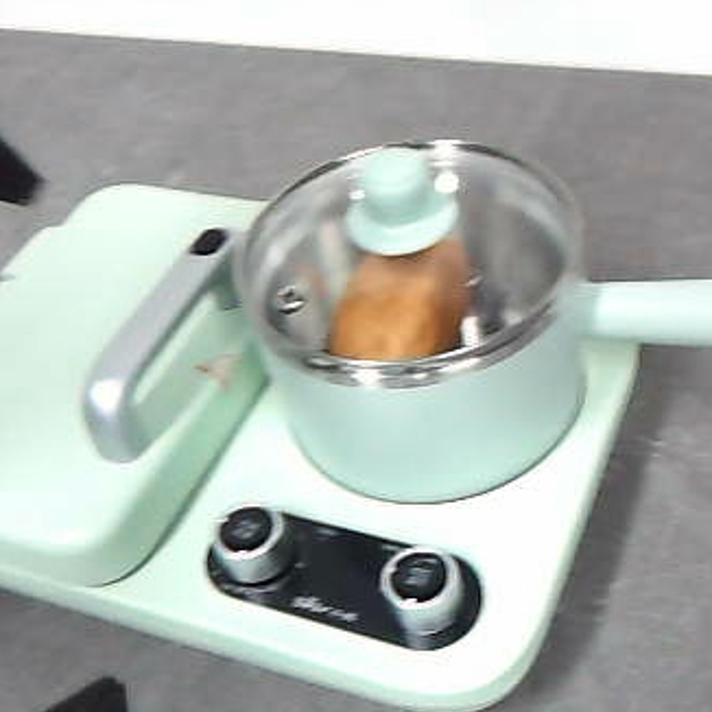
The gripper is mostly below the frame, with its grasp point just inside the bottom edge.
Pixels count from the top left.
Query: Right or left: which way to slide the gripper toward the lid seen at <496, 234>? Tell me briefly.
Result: Looks like right.
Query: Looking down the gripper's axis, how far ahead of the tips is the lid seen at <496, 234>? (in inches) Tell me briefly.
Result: That'd be 15.0in.
